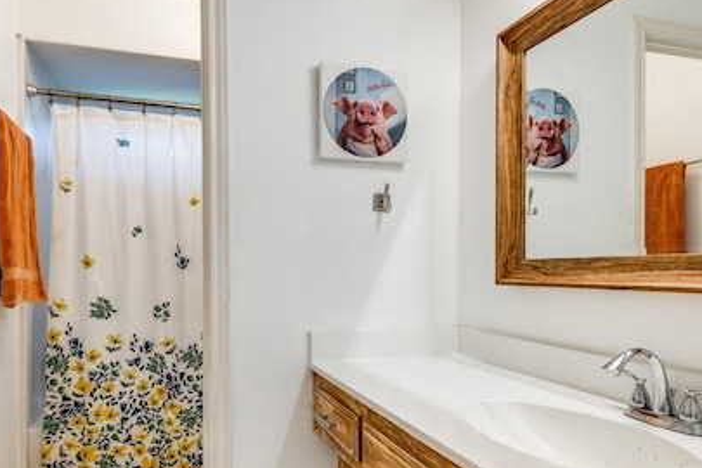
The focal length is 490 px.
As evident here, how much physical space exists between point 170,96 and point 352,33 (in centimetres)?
152

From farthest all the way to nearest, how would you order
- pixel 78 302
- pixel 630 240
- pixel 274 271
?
pixel 78 302 → pixel 274 271 → pixel 630 240

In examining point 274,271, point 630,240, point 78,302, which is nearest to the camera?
point 630,240

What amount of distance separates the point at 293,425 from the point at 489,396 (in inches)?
26.1

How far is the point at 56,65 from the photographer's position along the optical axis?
7.59 ft

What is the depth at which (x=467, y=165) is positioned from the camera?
172 centimetres

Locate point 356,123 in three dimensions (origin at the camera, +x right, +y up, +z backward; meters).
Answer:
(0.01, 0.35, -1.61)

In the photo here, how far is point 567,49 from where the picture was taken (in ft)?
4.48

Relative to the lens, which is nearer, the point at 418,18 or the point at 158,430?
the point at 418,18

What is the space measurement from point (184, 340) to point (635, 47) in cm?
205

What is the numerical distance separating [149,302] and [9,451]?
82cm

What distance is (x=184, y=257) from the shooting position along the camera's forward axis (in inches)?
91.8

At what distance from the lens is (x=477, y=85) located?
1.68m

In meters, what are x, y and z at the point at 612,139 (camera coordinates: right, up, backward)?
(0.62, 0.22, -1.23)

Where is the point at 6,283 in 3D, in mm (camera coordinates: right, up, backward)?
(-1202, -173, -1592)

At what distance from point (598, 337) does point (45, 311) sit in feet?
7.58

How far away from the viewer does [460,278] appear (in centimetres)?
172

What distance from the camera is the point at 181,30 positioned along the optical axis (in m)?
2.29

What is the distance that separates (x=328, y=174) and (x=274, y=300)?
441 mm

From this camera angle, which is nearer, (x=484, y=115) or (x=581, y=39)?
(x=581, y=39)

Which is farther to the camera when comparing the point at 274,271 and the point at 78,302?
the point at 78,302

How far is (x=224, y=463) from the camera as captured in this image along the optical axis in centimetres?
140

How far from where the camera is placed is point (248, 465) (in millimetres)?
1437
